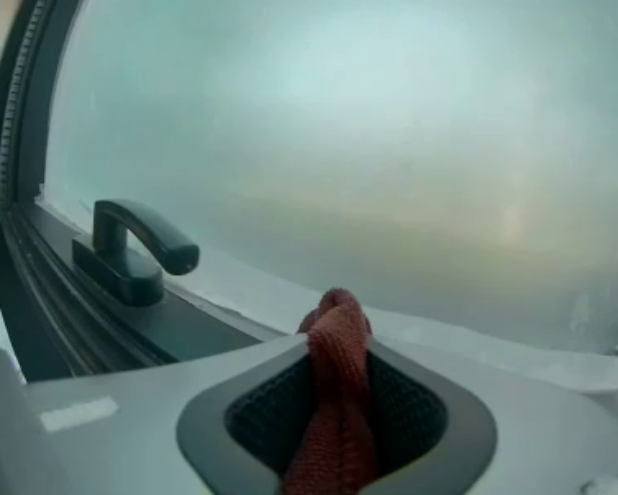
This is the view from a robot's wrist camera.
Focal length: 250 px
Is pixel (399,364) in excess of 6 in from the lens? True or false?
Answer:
False
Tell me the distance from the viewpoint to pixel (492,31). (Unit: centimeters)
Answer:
Approximately 7.2 cm
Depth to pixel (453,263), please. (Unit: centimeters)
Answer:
Approximately 10.5 cm
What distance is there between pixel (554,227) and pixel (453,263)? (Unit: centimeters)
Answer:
Approximately 5.3 cm
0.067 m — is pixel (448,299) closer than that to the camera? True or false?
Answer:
False
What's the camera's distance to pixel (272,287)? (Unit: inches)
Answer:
Approximately 5.7 in
